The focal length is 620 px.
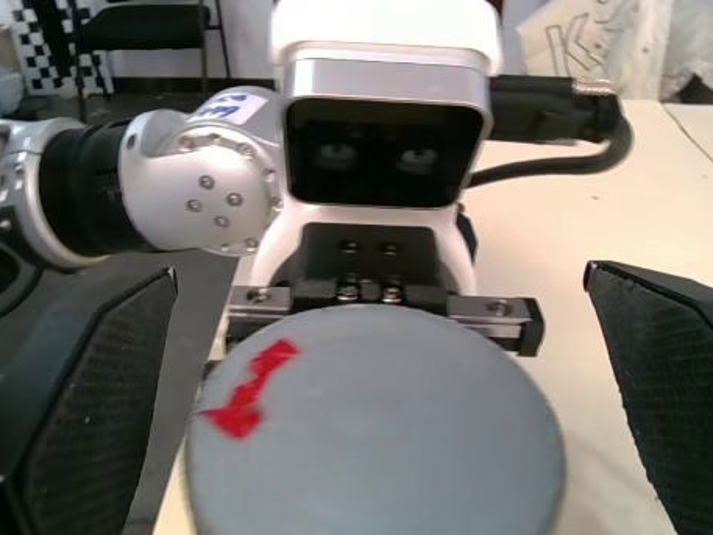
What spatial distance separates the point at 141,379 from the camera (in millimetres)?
79

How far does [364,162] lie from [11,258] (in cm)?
19.1

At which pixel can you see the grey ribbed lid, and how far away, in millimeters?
(379, 449), 71 millimeters

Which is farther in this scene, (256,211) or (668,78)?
(668,78)

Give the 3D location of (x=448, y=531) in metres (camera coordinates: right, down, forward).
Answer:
(0.009, 0.027, 0.065)

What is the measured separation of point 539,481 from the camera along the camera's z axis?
7.3 cm

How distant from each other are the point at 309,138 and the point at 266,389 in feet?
0.236

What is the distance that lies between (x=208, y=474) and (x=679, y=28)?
1.262m

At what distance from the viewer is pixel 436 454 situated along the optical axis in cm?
7.1

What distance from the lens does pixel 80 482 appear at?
0.065 metres

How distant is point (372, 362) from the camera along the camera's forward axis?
0.080 metres

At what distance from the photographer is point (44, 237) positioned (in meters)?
0.255

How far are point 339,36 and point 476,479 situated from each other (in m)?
0.093

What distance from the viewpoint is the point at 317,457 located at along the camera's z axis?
0.069 metres

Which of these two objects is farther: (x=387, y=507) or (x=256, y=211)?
(x=256, y=211)

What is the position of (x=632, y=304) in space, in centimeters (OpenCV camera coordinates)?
(4.0, 0.5, 9.0)

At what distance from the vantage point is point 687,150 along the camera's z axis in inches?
22.30

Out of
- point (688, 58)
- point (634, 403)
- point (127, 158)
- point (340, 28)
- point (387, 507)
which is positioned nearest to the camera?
point (387, 507)
